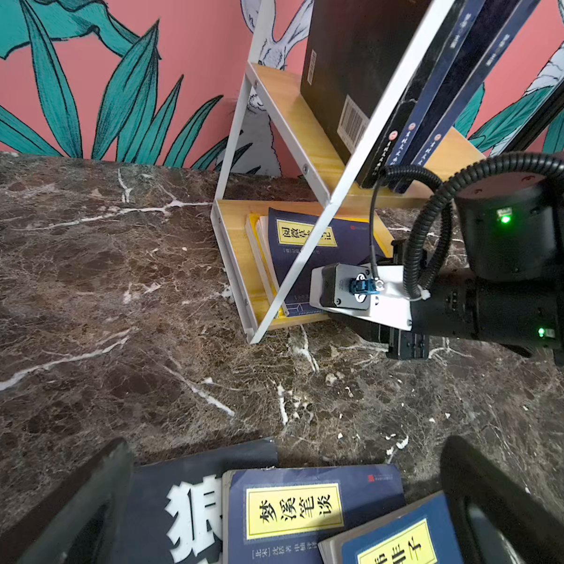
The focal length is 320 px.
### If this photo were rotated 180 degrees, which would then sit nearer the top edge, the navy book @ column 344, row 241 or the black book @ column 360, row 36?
the navy book

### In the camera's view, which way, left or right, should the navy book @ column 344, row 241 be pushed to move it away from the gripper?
right

